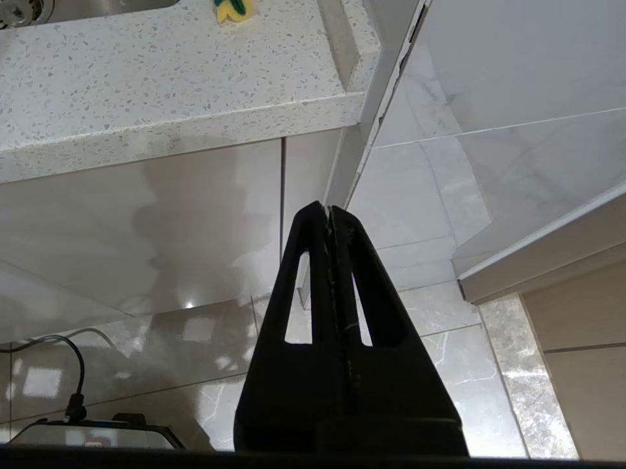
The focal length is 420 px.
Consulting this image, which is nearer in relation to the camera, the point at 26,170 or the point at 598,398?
the point at 26,170

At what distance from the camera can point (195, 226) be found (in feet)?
1.724

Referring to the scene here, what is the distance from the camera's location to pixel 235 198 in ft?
1.558

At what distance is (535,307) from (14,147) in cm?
114.6

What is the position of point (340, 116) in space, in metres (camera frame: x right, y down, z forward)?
(0.021, -0.090, 0.327)

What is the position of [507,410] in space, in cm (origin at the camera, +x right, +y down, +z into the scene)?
(50.0, 45.2, 110.4)

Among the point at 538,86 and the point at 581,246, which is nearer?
the point at 538,86

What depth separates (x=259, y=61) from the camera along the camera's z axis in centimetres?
30.4

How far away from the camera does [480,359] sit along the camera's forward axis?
3.675ft

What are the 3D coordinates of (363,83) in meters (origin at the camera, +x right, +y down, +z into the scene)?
(0.036, -0.106, 0.300)

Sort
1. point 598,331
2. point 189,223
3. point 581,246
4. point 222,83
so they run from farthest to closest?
point 598,331, point 581,246, point 189,223, point 222,83

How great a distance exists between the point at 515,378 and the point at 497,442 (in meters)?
0.167

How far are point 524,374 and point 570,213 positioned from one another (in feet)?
1.868

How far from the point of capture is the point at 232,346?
1046mm

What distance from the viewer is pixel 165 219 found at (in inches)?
19.06

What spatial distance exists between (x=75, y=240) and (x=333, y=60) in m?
0.368

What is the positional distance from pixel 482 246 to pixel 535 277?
0.132 meters

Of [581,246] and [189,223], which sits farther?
[581,246]

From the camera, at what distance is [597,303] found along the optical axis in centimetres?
90.8

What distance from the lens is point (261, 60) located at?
0.998 ft

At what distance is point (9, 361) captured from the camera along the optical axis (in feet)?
3.309

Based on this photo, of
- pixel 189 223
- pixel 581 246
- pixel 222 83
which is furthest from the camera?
pixel 581 246

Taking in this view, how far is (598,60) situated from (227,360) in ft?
3.075
